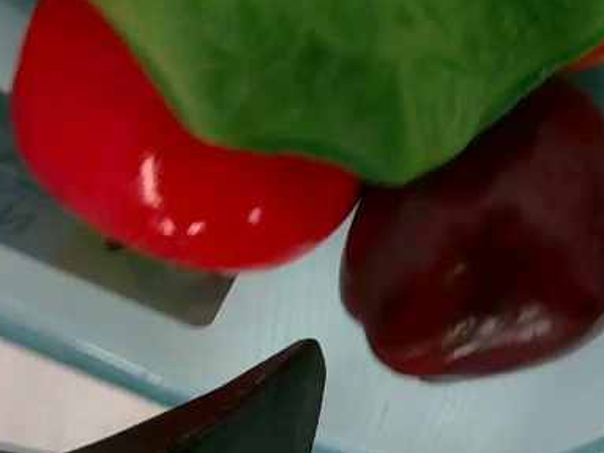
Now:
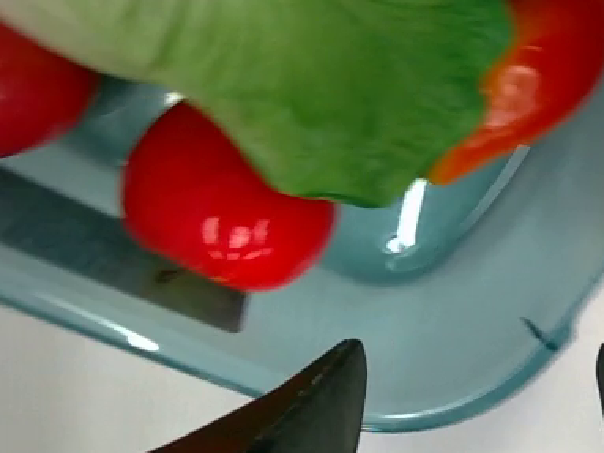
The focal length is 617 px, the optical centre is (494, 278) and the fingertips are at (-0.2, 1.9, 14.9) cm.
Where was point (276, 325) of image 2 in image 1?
[272, 318]
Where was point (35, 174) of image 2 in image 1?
out of view
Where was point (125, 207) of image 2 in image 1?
[15, 133]
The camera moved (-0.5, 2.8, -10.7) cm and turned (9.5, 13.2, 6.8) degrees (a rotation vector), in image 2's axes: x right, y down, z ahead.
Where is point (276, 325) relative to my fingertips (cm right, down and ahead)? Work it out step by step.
Same point in image 1: (272, 318)
Lens distortion: small
With the camera's turn undone = (272, 318) rotated by (-9.5, -13.2, -6.8) degrees = (97, 474)
Disparity in x = 97 - 276 = -179 px
Pixels from centre = 97 - 494 = -397 px
Depth = (focal length * move right - pixels from centre * move ahead) / disparity = (617 * (-0.5) - (-397) * (-10.7)) / (-179) = (-308.5 - 4247.9) / (-179) = -4556.4 / (-179) = 25.5 cm
Right of the camera = (x - centre x) * depth / focal length = (276 - 494) * 25.5 / 617 = -9.0 cm
Down from the camera = (y - centre y) * depth / focal length = (325 - 278) * 25.5 / 617 = 1.9 cm
From the fingertips = (right, down, depth) - fingertips = (-9.0, 1.9, 25.5) - (-0.2, 1.9, 14.9) = (-8.8, 0.0, 10.6) cm
Between the fingers? no
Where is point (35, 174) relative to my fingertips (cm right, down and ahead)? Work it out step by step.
Same point in image 1: out of view, so can't triangulate
Estimated depth ~ 23.9 cm
Right of the camera ~ -18.0 cm
Down from the camera ~ -4.1 cm
From the fingertips = (right, down, depth) - fingertips = (-18.0, -4.1, 23.9) - (-0.2, 1.9, 14.9) = (-17.8, -6.0, 9.0) cm
Between the fingers? no
